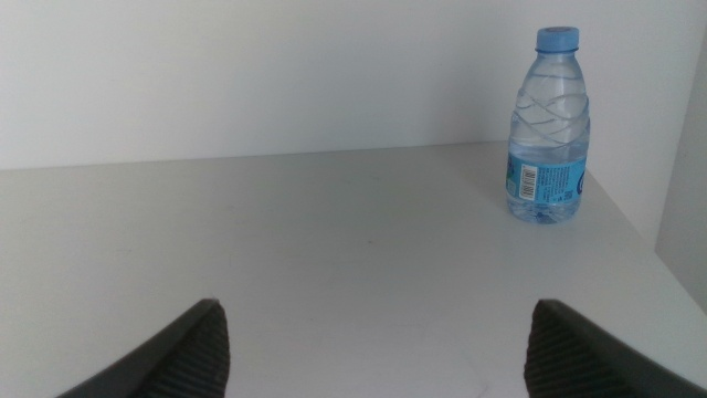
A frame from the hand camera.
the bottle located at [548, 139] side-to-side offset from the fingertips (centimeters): right: 15.2
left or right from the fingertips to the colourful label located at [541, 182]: right
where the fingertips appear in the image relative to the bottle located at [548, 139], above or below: below
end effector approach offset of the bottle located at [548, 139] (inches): 11.9
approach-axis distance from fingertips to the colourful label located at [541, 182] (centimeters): 30.1
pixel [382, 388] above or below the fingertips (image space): below
